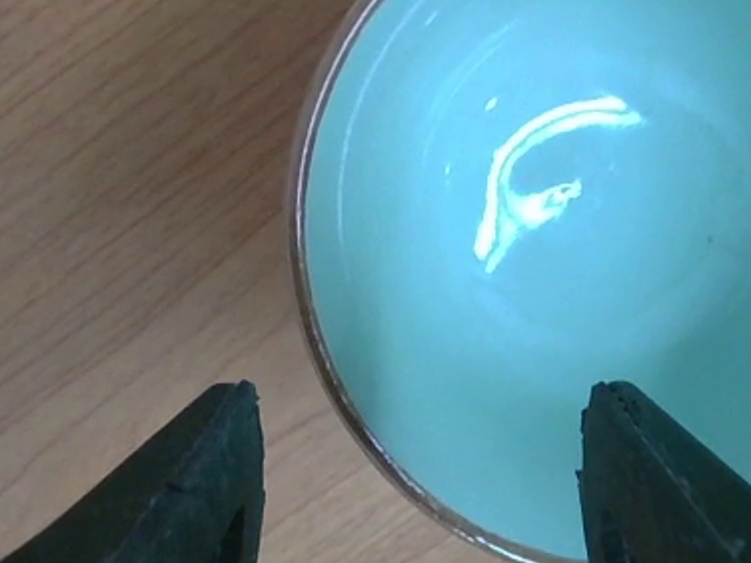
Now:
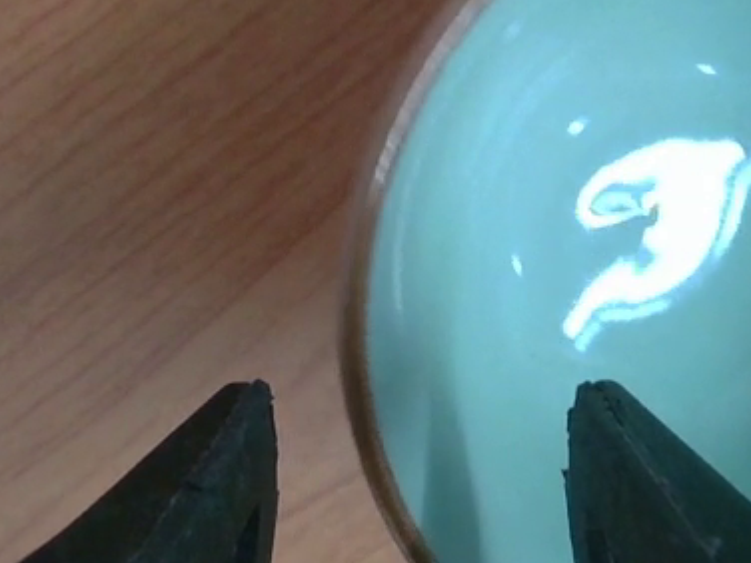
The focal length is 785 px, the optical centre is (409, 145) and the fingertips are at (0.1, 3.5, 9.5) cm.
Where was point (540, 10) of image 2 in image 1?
[450, 1]
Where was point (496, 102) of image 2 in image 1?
[420, 79]
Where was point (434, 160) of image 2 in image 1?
[368, 125]
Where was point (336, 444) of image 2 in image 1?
[309, 382]
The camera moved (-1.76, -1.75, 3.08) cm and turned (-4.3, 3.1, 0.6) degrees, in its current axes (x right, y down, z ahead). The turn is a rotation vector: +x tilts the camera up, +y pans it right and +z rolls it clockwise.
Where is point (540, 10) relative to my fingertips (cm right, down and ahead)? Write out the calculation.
Same point in image 1: (450, 1)
Lens distortion: small
With the camera's turn undone = (450, 1) rotated by (4.3, -3.1, -0.6) degrees = (406, -61)
Shift in x = 406 - 540 = -134 px
Pixels from centre = 406 - 409 = -3 px
Depth = (focal length * move right - pixels from centre * move ahead) / shift = (785 * (-1.76) - (-3) * 3.08) / (-134) = (-1381.6 - (-9.24)) / (-134) = -1372.36 / (-134) = 10.2 cm
Right of the camera = (x - centre x) * depth / focal length = (540 - 409) * 10.2 / 785 = 1.7 cm
Down from the camera = (y - centre y) * depth / focal length = (10 - 145) * 10.2 / 785 = -1.8 cm
From the fingertips = (right, down, depth) - fingertips = (1.7, -1.8, 10.2) - (0.1, 3.5, 9.5) = (1.6, -5.3, 0.7) cm
Would closing now pinch that exact spot? no
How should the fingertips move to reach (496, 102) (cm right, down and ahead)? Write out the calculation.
Same point in image 1: (420, 79)
Lens distortion: small
With the camera's turn undone = (420, 79) rotated by (4.3, -3.1, -0.6) degrees = (376, 19)
Shift in x = 376 - 496 = -120 px
Pixels from centre = 376 - 409 = -33 px
Depth = (focal length * move right - pixels from centre * move ahead) / shift = (785 * (-1.76) - (-33) * 3.08) / (-120) = (-1381.6 - (-101.64)) / (-120) = -1279.96 / (-120) = 10.7 cm
Right of the camera = (x - centre x) * depth / focal length = (496 - 409) * 10.7 / 785 = 1.2 cm
Down from the camera = (y - centre y) * depth / focal length = (102 - 145) * 10.7 / 785 = -0.6 cm
From the fingertips = (right, down, depth) - fingertips = (1.2, -0.6, 10.7) - (0.1, 3.5, 9.5) = (1.1, -4.1, 1.2) cm
Would closing now pinch that exact spot? no
